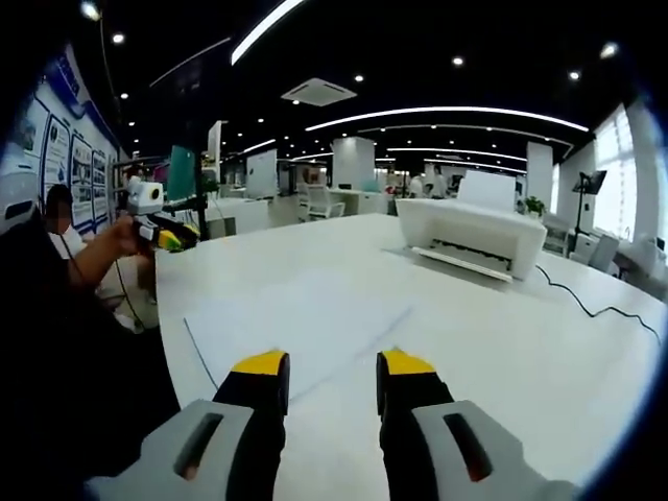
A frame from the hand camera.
Q1. How far back from the lens is the printer seen at x=472, y=238 in m?
A1. 0.50 m

Q2. How far back from the lens is pixel x=182, y=399 in m?
A2. 0.14 m

Q3. How far back from the lens is pixel x=454, y=246 in m?
A3. 0.57 m

Q4. How far back from the lens is pixel x=252, y=197 in m?
A4. 2.97 m

